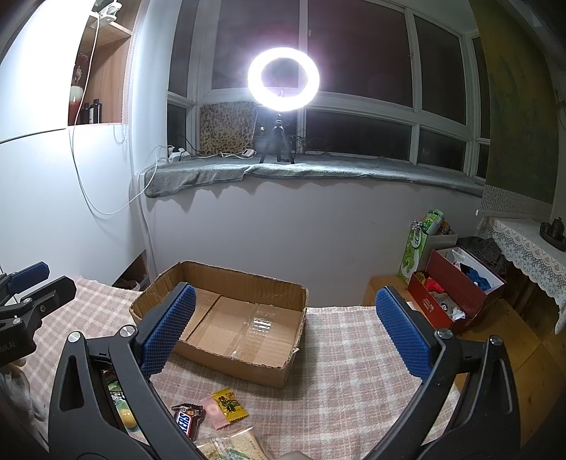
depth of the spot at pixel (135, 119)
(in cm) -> 62.8
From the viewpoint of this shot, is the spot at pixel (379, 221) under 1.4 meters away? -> Yes.
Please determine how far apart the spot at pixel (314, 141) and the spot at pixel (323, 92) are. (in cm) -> 36.2
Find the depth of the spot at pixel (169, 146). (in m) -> 0.971
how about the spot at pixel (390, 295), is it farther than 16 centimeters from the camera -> No.
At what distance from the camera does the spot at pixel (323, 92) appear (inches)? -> 49.8
